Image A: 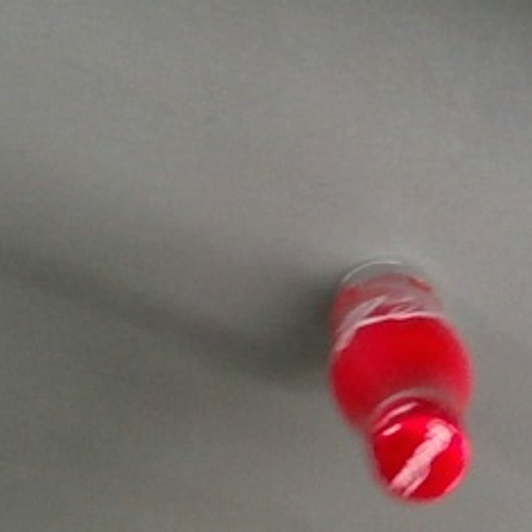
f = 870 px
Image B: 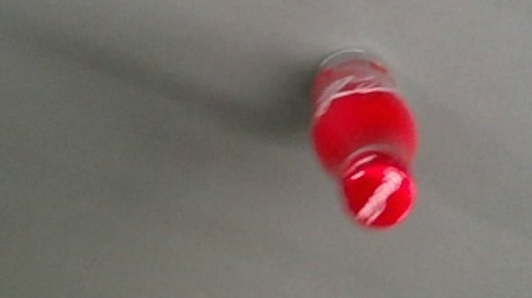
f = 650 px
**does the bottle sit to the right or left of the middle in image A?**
Right.

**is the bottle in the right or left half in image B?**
Right.

